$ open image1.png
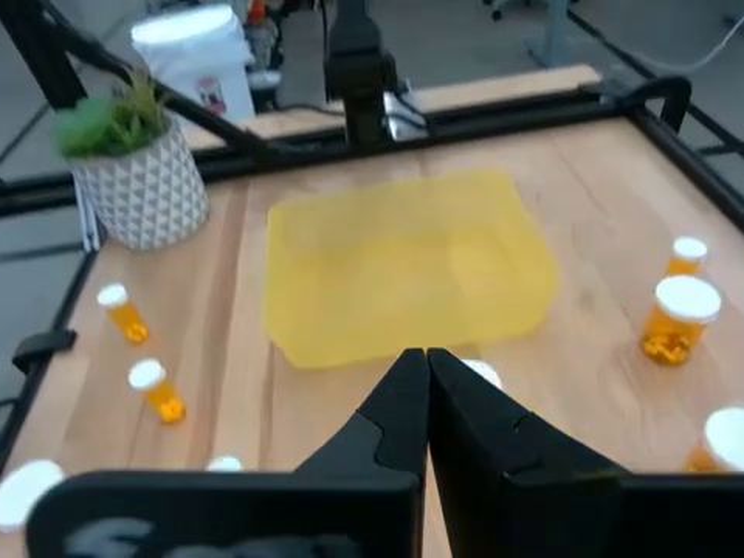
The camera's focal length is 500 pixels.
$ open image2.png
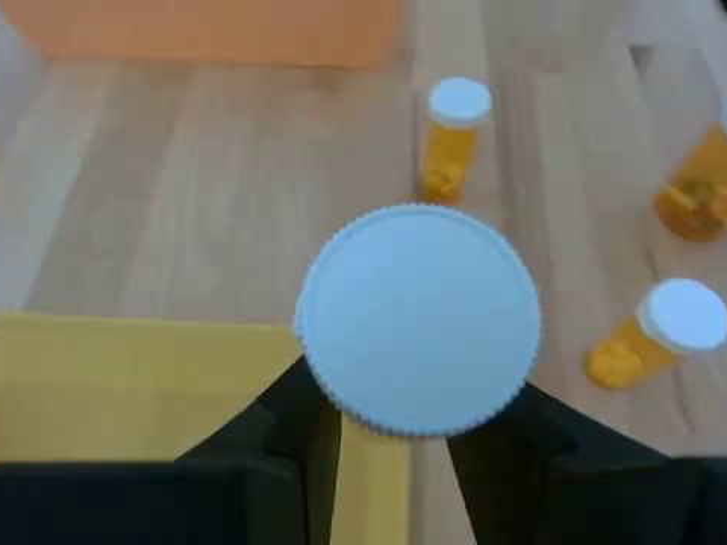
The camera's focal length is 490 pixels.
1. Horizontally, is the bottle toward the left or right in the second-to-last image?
right
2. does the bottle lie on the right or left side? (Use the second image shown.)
right
